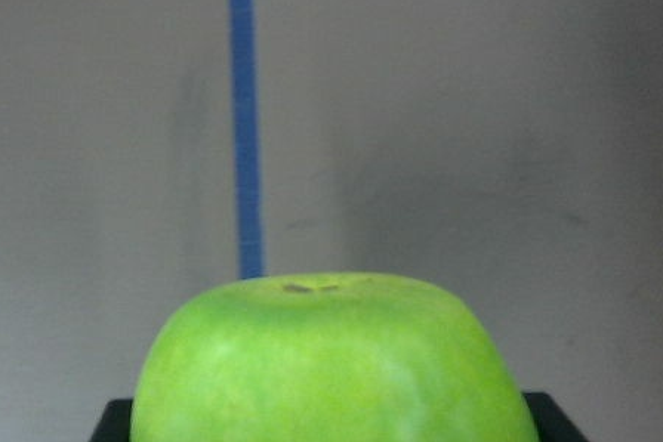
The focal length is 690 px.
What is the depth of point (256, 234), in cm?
27.0
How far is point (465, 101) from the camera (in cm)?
27.8
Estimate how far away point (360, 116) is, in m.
0.275
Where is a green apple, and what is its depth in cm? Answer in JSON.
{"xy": [338, 399], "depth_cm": 12.5}
